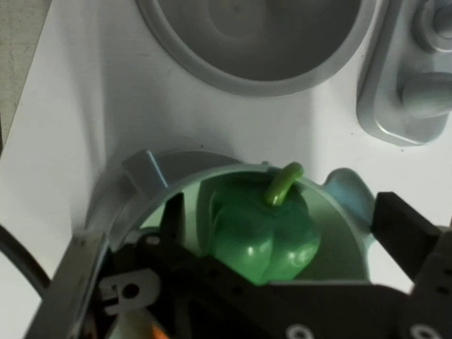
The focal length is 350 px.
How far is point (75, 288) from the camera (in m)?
0.091
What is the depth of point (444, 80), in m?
0.188
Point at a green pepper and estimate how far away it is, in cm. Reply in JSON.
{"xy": [266, 237], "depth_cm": 13.6}
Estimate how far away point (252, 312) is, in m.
0.075
